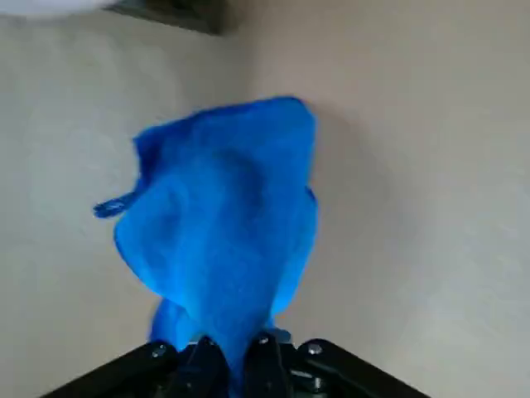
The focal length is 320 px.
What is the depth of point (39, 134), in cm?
22.2
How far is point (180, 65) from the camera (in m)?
0.192
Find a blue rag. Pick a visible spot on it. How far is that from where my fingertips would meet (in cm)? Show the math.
Where the fingertips would meet: at (248, 313), depth ≈ 15.6 cm
Blue rag: at (214, 231), depth ≈ 16.5 cm
Forward = object depth - fingertip depth = 16.5 - 15.6 = 0.9 cm
Right of the fingertips ≈ -1.8 cm
Down from the fingertips ≈ -3.9 cm
Distance = √(forward² + right² + down²) = √(0.9² + (-1.8)² + (-3.9)²) = 4.4 cm
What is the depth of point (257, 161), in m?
0.182
